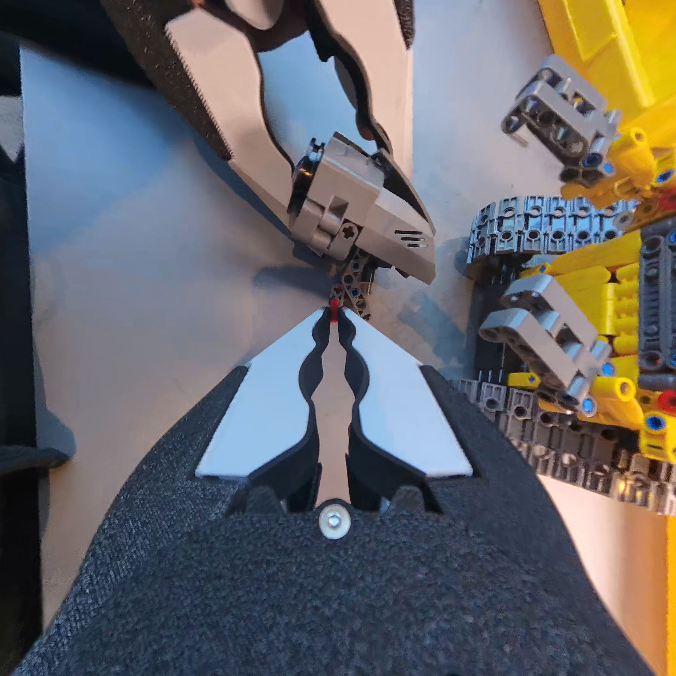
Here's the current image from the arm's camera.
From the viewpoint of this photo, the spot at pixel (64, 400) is 0.14 meters away.
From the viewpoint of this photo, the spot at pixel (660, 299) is 0.11 meters away.
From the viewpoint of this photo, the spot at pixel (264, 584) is 0.04 meters away.
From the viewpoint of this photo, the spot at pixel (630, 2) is 0.30 meters away.
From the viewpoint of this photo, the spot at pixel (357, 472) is 0.08 meters away.
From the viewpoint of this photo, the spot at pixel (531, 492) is 0.06 meters away.
